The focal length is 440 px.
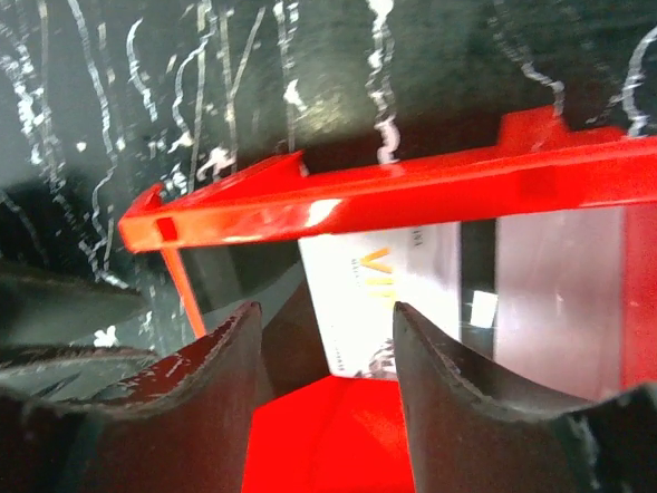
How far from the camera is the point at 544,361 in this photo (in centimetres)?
16.7

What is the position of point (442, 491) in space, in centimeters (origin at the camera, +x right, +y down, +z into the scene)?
(2.2, 4.7, 8.2)

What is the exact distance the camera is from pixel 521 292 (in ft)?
0.525

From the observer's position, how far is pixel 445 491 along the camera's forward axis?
80 millimetres

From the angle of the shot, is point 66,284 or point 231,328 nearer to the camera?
point 231,328

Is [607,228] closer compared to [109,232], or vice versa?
[607,228]

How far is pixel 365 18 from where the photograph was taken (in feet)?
0.496

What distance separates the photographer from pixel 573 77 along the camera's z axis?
5.33 inches

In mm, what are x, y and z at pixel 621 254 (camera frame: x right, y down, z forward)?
(99, 3, 146)

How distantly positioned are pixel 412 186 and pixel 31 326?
8.21 inches

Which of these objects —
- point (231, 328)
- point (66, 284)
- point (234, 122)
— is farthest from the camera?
point (66, 284)

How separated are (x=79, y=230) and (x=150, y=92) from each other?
4.00 inches

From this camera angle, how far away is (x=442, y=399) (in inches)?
3.24

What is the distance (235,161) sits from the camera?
7.57 inches

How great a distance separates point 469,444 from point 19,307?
214 mm

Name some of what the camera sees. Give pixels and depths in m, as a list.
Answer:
- greyish card (552, 281): 0.156 m
- tray (441, 186): 0.085 m
- white card (380, 298): 0.179 m

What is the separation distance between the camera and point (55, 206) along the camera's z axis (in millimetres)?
249

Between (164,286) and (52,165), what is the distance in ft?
0.288
